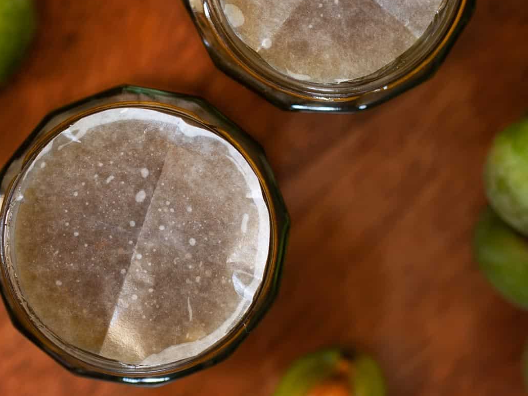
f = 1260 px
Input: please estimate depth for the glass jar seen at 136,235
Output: Depth: 33.3 cm.
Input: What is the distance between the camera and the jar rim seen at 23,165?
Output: About 34.4 cm from the camera.
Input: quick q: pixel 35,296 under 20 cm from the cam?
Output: no
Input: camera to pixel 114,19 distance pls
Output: Approximately 38.6 cm.
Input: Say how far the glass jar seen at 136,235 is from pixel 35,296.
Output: Looks like 3.4 cm.
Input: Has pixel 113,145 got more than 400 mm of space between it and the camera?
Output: no
